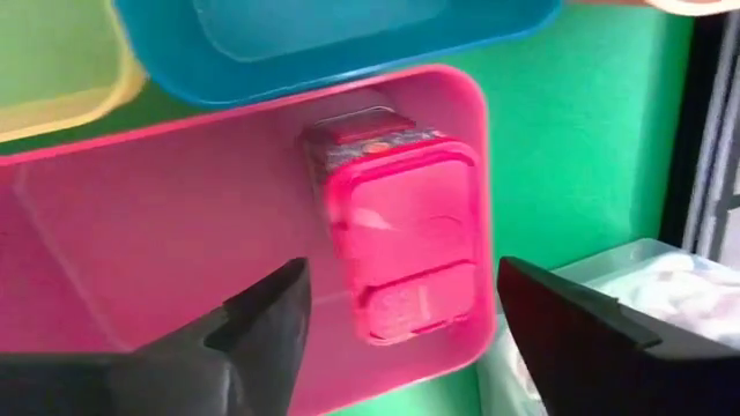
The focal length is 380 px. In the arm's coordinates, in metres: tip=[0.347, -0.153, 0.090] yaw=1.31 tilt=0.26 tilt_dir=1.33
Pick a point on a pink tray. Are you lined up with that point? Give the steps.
Pink tray: at (175, 244)
Spot straight below the gripper: (409, 271)
Gap right in the image ≈ -0.086 m
Gap up in the image ≈ -0.021 m, ignoring height (the point only appears above the landing spot because of the viewpoint)
Image right, in the arm's axes = (cos(yaw), sin(yaw)) = (cos(1.31), sin(1.31)) = (0.258, 0.966)
Image up, in the arm's axes = (-sin(yaw), cos(yaw)) = (-0.966, 0.258)
Move = gap right · image right + gap up · image up = -0.086 · (0.258, 0.966) + (-0.021) · (-0.966, 0.258) = (-0.002, -0.088) m
Goal = tip + move = (0.347, -0.153) + (-0.002, -0.088) = (0.345, -0.241) m
Length of the move = √((-0.002)² + (-0.088)²) = 0.088 m
Lined up (within 0.02 m)? 0.088 ≥ 0.02, so no
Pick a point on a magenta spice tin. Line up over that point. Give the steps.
Magenta spice tin: at (399, 232)
Spot straight below the gripper: (409, 271)
Gap right in the image ≈ -0.003 m
Gap up in the image ≈ 0.013 m
Image right, in the arm's axes = (cos(yaw), sin(yaw)) = (cos(1.31), sin(1.31)) = (0.258, 0.966)
Image up, in the arm's axes = (-sin(yaw), cos(yaw)) = (-0.966, 0.258)
Move = gap right · image right + gap up · image up = -0.003 · (0.258, 0.966) + 0.013 · (-0.966, 0.258) = (-0.013, 0.000) m
Goal = tip + move = (0.347, -0.153) + (-0.013, 0.000) = (0.334, -0.153) m
Length of the move = √((-0.013)² + 0.000²) = 0.013 m
Already lined up (within 0.02 m)? 0.013 < 0.02, so yes
